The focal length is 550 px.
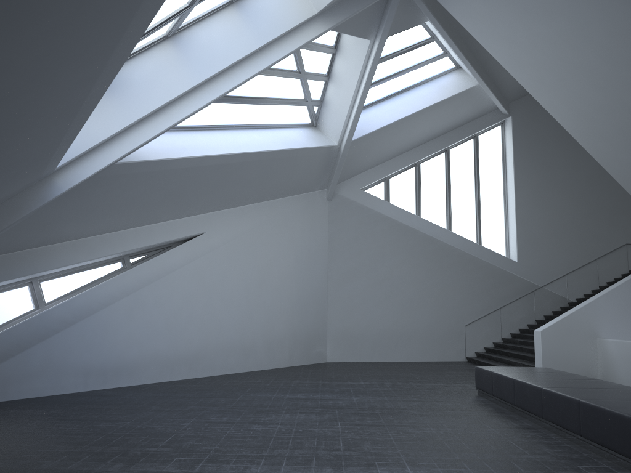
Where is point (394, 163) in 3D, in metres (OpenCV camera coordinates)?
(2.93, -2.70, 20.19)

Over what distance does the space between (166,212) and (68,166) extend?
3.51 m

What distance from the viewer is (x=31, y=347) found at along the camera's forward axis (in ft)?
32.8

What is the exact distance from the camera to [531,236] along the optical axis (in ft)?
69.9

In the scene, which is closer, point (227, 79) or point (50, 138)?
point (50, 138)

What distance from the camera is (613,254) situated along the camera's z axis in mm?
22201

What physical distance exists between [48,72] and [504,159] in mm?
20446

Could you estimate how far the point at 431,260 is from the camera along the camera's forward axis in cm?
2003

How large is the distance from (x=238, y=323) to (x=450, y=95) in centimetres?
1085

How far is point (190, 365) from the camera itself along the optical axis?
43.5 feet

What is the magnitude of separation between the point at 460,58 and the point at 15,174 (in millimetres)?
13796

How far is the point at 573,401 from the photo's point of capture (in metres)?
6.88

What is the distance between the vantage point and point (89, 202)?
1083 centimetres

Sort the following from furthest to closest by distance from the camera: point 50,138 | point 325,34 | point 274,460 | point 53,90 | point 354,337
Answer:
point 354,337 → point 325,34 → point 50,138 → point 274,460 → point 53,90

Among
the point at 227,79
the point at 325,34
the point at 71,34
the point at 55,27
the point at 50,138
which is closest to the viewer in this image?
the point at 55,27

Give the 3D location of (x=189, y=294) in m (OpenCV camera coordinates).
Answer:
(-3.09, 1.41, 13.38)

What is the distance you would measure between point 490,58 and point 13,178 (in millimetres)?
15836

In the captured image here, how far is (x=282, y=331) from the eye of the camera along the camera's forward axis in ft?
54.1

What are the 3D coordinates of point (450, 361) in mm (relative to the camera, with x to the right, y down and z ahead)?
(4850, 4495, 19685)

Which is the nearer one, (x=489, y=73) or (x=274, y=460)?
(x=274, y=460)

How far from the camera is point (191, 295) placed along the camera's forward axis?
13.4 metres

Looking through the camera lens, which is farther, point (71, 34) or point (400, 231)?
point (400, 231)

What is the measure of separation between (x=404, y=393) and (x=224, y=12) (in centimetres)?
848
